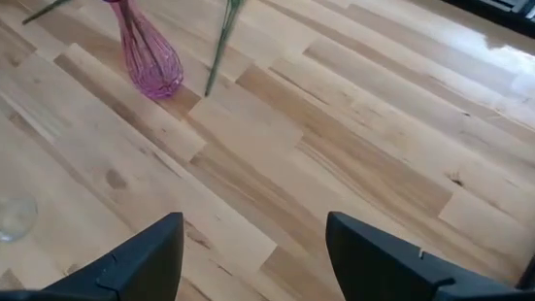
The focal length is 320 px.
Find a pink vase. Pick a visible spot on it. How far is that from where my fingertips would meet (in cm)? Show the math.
Where the fingertips would meet: pixel (259, 225), depth ≈ 10.9 cm
Pink vase: pixel (147, 59), depth ≈ 37.6 cm
Ahead = object depth - fingertip depth = 37.6 - 10.9 = 26.7 cm
Right of the fingertips ≈ -10.7 cm
Down from the fingertips ≈ -15.2 cm
Straight-line distance = √(ahead² + right² + down²) = √(26.7² + (-10.7)² + (-15.2)²) = 32.5 cm
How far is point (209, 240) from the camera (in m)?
0.356
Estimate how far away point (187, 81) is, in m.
0.435
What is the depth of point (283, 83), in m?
0.416
